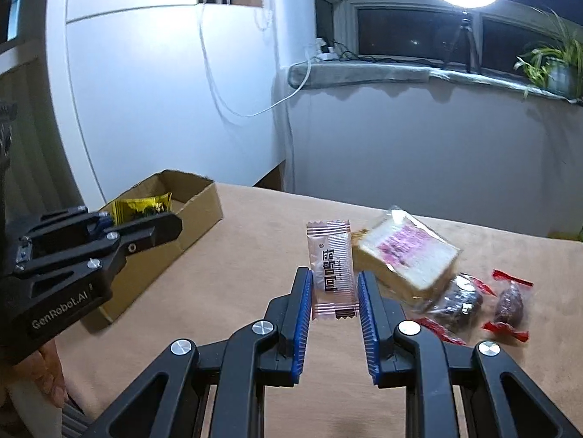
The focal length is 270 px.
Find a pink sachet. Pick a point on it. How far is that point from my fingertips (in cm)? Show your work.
Where the fingertips would meet: at (333, 283), depth ≈ 12.9 cm
Pink sachet: at (330, 267), depth ≈ 12.6 cm
Ahead = object depth - fingertip depth = 12.6 - 12.9 = -0.3 cm
Right of the fingertips ≈ -0.1 cm
Down from the fingertips ≈ -0.9 cm
Distance = √(ahead² + right² + down²) = √((-0.3)² + (-0.1)² + (-0.9)²) = 1.0 cm
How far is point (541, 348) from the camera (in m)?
0.184
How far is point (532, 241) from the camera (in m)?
0.319
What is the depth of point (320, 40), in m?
0.955
